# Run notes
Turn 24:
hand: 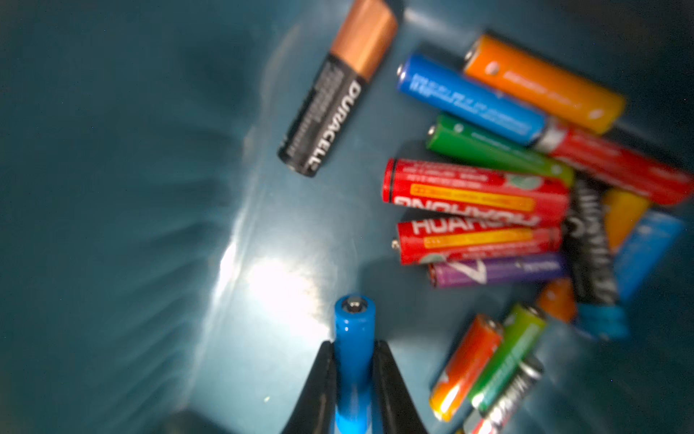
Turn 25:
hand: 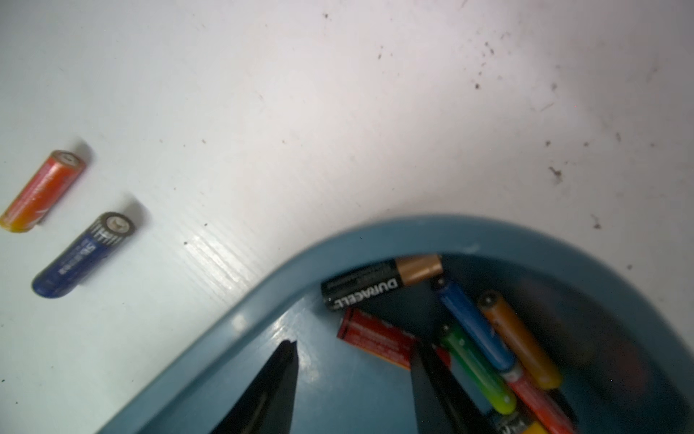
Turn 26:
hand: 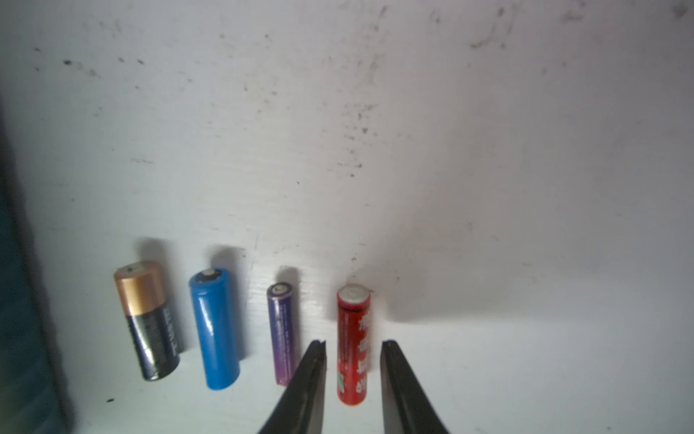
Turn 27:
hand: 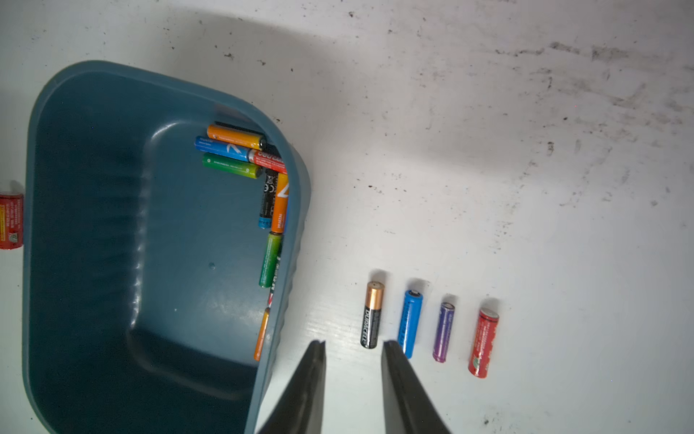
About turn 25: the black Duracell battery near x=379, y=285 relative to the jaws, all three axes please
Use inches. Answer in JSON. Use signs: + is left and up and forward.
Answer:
{"left_in": -0.5, "up_in": 0.9, "forward_in": 0.5}
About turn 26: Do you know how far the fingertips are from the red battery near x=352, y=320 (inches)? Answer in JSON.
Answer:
{"value_in": 0.6}
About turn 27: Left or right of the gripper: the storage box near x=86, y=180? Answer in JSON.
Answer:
{"value": "left"}
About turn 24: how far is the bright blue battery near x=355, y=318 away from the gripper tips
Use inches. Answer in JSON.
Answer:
{"value_in": 1.0}
